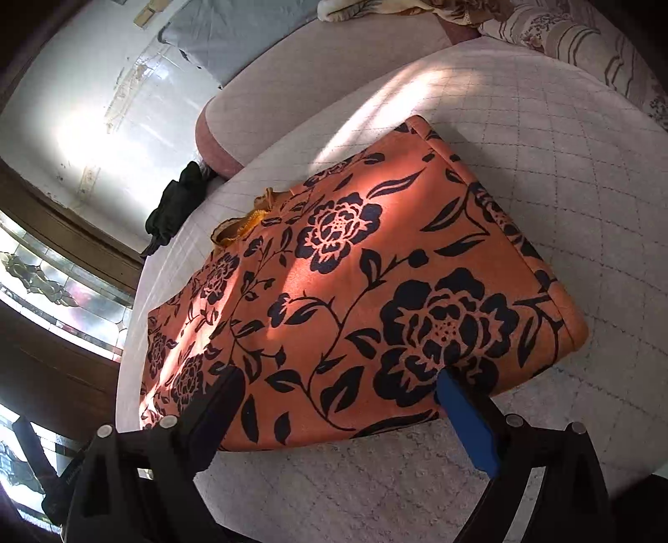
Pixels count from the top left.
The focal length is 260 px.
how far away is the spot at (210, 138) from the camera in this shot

52.6 cm

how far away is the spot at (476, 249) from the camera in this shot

11.7 cm

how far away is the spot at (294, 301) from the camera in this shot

18.4 cm

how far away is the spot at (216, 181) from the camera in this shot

64.2 cm

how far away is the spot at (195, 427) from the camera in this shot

6.6 cm

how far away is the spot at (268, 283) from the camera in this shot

21.8 cm

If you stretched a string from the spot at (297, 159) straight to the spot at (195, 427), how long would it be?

39.8 cm

